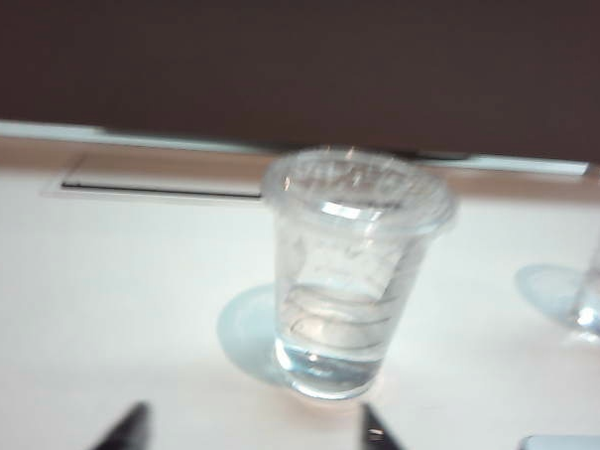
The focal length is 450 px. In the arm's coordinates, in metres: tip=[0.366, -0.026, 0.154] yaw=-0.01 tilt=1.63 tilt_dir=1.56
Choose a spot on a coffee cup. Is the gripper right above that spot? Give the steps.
Coffee cup: at (354, 269)
Where the gripper would land: below the image
Error right in the image: about 0.037 m
Error up in the image: about 0.112 m
Image right, in the arm's axes = (cos(yaw), sin(yaw)) = (cos(-0.01), sin(-0.01)) = (1.000, -0.010)
Image up, in the arm's axes = (-sin(yaw), cos(yaw)) = (0.010, 1.000)
Move = error right * image right + error up * image up = 0.037 * (1.000, -0.010) + 0.112 * (0.010, 1.000) = (0.038, 0.112) m
New position = tip + move = (0.366, -0.026) + (0.038, 0.112) = (0.404, 0.086) m
Length of the move = sqrt(0.038^2 + 0.112^2) = 0.118 m
Lined up (within 0.02 m)? 0.118 >= 0.02, so no
